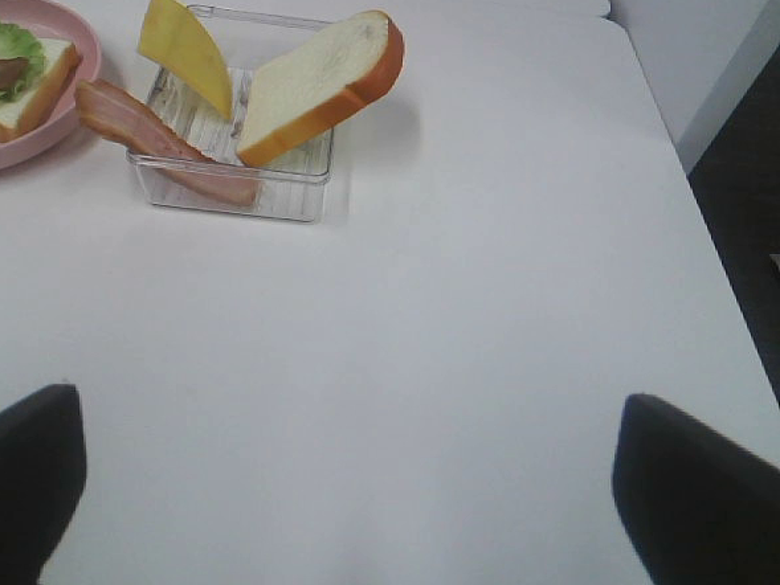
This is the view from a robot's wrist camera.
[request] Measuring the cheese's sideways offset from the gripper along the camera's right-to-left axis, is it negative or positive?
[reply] Positive
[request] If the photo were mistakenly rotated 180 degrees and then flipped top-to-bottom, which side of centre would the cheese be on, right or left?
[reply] Right
